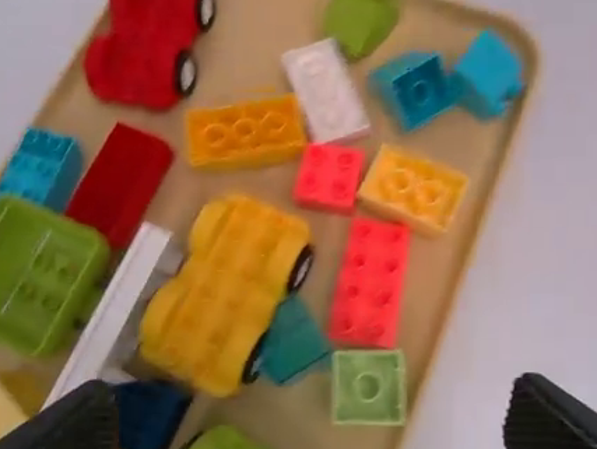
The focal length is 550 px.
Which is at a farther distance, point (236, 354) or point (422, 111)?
point (422, 111)

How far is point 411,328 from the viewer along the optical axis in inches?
11.00

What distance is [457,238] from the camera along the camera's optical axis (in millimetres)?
289

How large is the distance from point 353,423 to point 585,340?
12.4 centimetres

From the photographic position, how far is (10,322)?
0.276 metres

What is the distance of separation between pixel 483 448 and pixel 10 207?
0.862 ft

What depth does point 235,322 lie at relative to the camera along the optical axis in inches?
10.51

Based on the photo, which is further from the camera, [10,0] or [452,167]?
[10,0]

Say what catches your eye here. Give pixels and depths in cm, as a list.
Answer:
- tan tray (255, 21): 34.9 cm

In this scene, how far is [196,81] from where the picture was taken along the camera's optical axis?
340mm

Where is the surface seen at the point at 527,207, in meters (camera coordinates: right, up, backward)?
(0.124, 0.009, -0.293)

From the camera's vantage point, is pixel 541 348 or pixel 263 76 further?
pixel 263 76

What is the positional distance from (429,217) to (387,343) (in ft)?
0.219

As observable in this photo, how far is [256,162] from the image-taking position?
1.004 ft

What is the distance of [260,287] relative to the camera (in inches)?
10.76

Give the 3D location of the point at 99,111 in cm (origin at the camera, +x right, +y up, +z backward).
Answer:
(-12.5, 7.1, -34.3)

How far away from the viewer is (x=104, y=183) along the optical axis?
0.302m

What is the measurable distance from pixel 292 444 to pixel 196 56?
23.6cm
